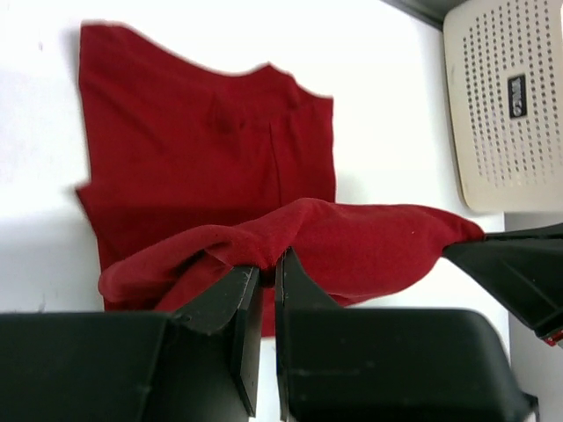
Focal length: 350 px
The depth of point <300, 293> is 4 in.
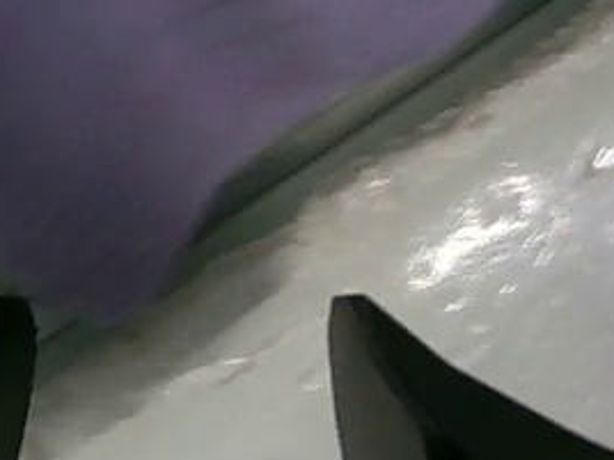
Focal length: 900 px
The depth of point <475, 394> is 4 in.
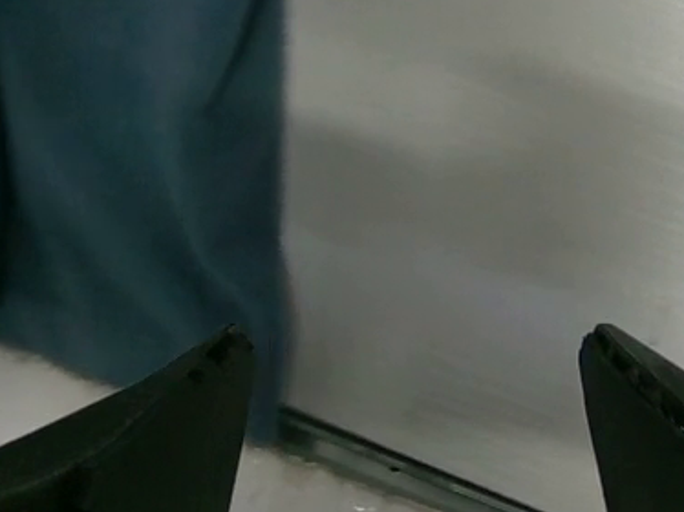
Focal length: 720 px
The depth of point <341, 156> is 7 in.
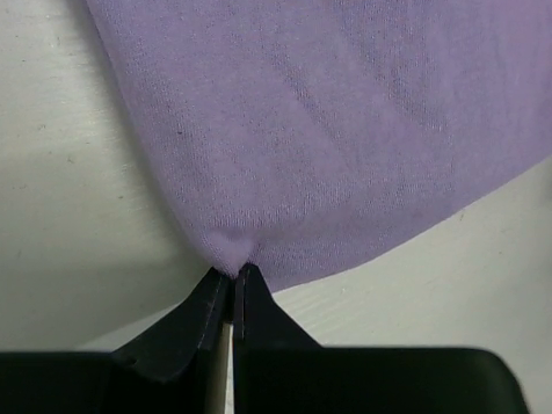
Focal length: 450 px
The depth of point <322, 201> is 6 in.
